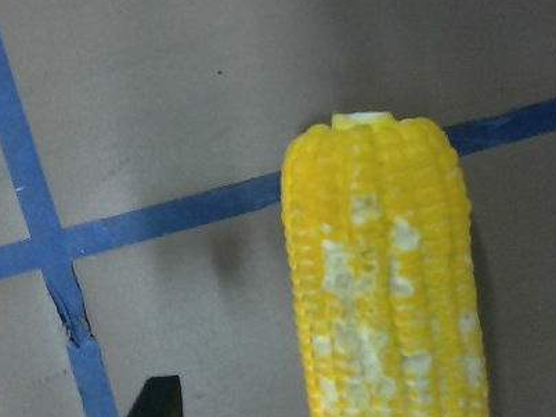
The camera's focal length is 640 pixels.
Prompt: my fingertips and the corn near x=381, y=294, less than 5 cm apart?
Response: Yes

